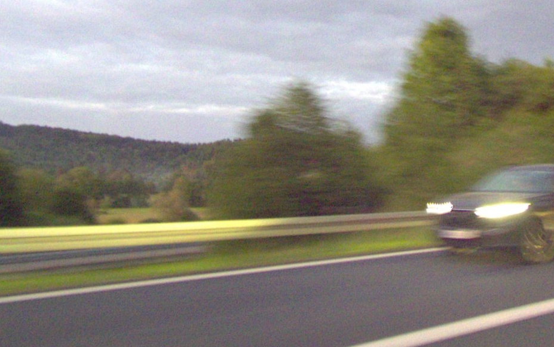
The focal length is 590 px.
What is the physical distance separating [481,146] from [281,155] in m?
12.2

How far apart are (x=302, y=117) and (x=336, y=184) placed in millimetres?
3913

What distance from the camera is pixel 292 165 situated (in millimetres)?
29423

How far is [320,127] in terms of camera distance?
31337 millimetres

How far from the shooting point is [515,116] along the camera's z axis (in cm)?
3469

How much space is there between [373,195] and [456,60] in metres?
9.89

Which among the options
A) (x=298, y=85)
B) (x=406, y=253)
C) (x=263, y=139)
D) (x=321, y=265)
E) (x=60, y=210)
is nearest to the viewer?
(x=321, y=265)

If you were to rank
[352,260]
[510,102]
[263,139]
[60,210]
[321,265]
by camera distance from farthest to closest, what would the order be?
[60,210], [510,102], [263,139], [352,260], [321,265]

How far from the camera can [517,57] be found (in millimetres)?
39399

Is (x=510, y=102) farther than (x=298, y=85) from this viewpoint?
Yes

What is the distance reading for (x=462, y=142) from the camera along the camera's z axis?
116 feet

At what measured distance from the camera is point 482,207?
9.35 m

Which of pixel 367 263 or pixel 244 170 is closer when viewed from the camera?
pixel 367 263

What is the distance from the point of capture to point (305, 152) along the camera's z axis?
30.7m

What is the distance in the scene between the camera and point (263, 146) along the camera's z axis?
29683mm

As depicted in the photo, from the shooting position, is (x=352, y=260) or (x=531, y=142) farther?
(x=531, y=142)

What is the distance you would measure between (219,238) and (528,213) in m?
5.02

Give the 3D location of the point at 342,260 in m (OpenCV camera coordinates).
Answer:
(1.10, 1.41, 9.89)

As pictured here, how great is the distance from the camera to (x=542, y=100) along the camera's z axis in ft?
111

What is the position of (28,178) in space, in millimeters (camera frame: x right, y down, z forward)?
(-31051, 627, 80116)

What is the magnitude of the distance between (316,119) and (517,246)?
22783mm

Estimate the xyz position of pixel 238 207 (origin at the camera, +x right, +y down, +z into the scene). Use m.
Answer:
(-1.74, 1.57, 28.58)

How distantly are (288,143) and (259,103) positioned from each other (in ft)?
8.16
